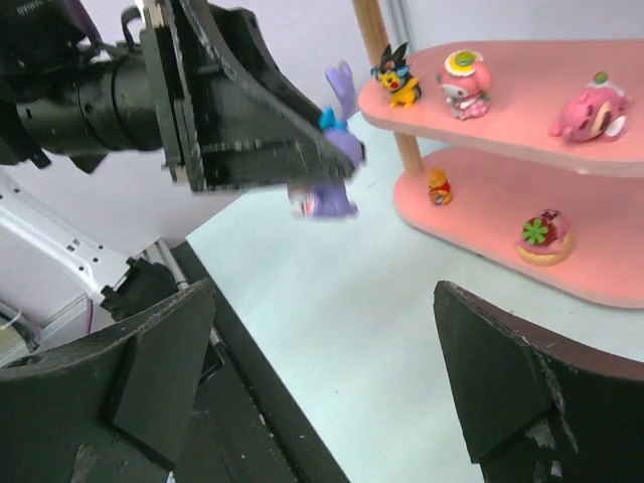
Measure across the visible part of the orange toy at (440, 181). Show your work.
Real size ≈ 4.8 cm
Endpoints: (440, 169), (440, 204)
Size in the image = 204 − 169 = 35 px
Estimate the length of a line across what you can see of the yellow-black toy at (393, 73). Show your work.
Real size ≈ 6.3 cm
Endpoints: (385, 47), (403, 105)
Size in the image = √((403 − 385)² + (105 − 47)²) = 61 px
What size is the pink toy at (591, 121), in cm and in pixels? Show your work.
Real size ≈ 5.1 cm
Endpoints: (573, 141), (622, 90)
Size in the image = √((622 − 573)² + (141 − 90)²) = 71 px
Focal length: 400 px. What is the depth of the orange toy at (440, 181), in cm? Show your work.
Distance from the camera = focal length × real size / size in the image = 400 × 4.8 / 35 = 54.9 cm
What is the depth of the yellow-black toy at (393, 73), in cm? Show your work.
Distance from the camera = focal length × real size / size in the image = 400 × 6.3 / 61 = 41.3 cm
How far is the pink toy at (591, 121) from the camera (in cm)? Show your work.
Distance from the camera = focal length × real size / size in the image = 400 × 5.1 / 71 = 28.7 cm
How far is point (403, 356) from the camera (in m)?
0.45
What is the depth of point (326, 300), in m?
0.55
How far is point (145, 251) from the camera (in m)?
0.82
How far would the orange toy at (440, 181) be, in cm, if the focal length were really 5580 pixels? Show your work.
Distance from the camera = focal length × real size / size in the image = 5580 × 4.8 / 35 = 765.3 cm
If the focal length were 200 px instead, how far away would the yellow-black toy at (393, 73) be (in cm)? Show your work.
Distance from the camera = focal length × real size / size in the image = 200 × 6.3 / 61 = 20.7 cm
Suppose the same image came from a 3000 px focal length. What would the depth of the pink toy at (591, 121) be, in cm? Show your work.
Distance from the camera = focal length × real size / size in the image = 3000 × 5.1 / 71 = 215.5 cm
